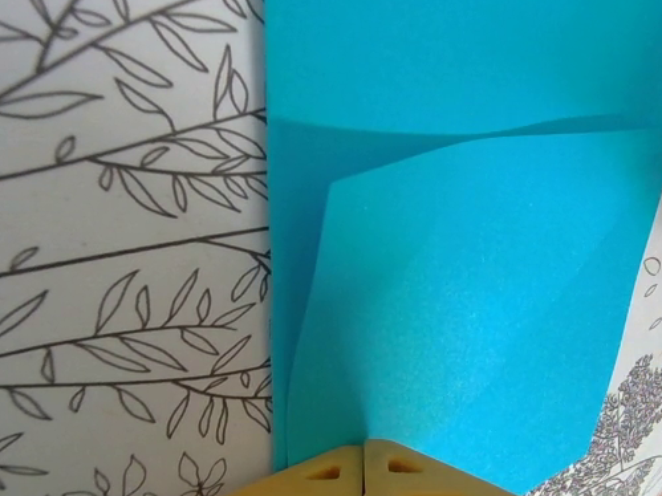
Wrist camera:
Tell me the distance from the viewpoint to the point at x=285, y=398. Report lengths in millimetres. Approx. 78 millimetres
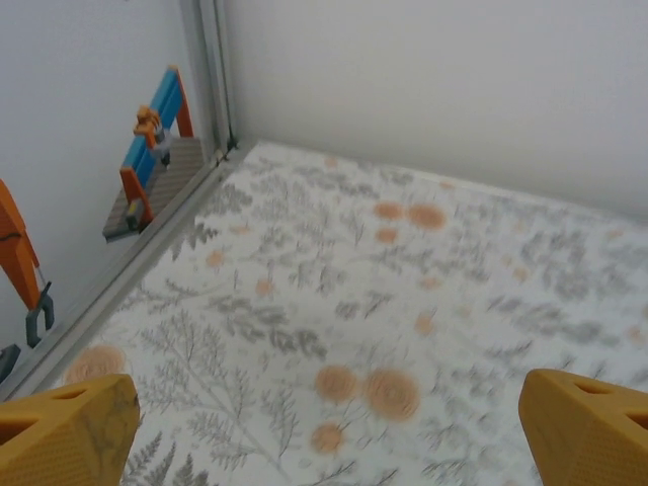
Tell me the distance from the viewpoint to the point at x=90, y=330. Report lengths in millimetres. Approx. 320 millimetres
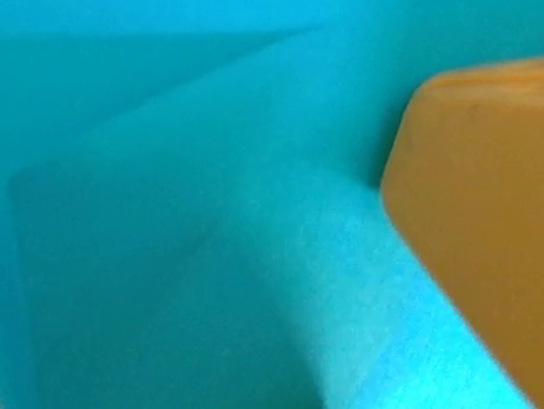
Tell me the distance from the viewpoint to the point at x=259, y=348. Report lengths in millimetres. Approx. 80 millimetres
